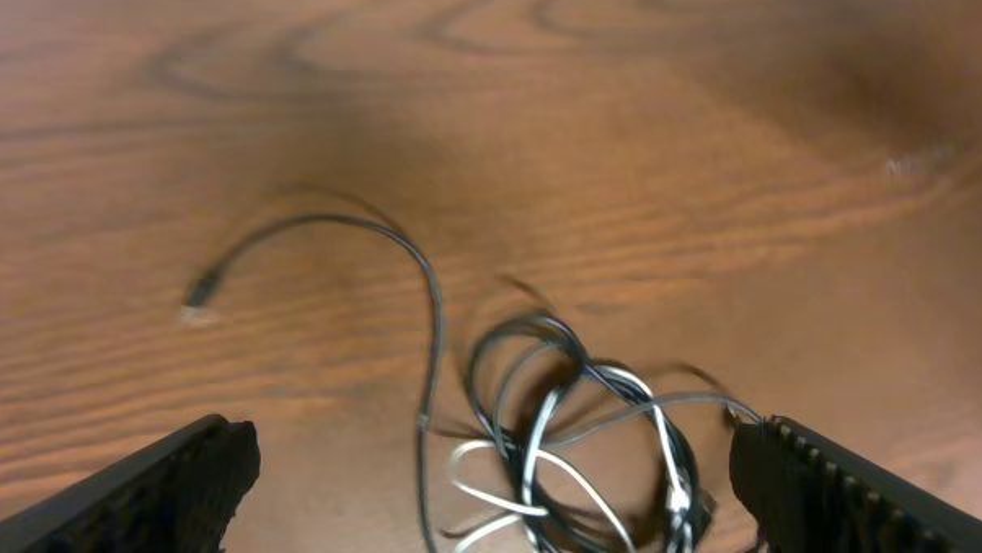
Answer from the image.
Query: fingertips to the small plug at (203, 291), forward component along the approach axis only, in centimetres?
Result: about 21.8 centimetres
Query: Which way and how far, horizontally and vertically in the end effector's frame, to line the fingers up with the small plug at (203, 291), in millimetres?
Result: left 185 millimetres; down 91 millimetres
